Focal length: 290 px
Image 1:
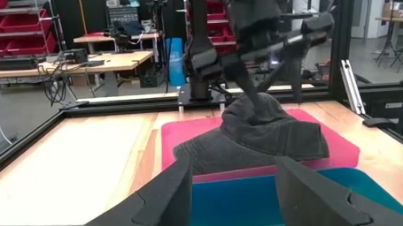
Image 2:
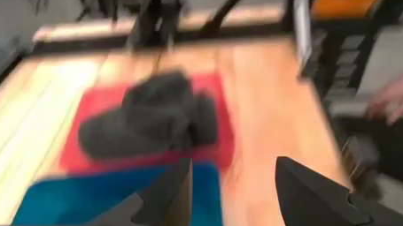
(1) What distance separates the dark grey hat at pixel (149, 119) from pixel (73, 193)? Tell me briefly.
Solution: Around 0.150 meters.
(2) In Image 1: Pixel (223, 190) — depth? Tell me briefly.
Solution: About 0.335 meters.
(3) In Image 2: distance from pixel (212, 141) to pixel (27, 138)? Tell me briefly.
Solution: Estimated: 0.393 meters.
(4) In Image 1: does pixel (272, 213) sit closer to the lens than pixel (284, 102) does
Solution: Yes
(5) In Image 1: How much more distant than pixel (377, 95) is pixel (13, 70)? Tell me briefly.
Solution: by 1.470 meters
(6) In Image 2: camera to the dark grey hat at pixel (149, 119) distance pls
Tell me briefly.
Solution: 0.431 meters.
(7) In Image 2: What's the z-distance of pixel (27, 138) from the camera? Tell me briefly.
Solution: Depth: 0.583 meters.
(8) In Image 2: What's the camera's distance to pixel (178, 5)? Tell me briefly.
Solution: 0.560 meters or so.
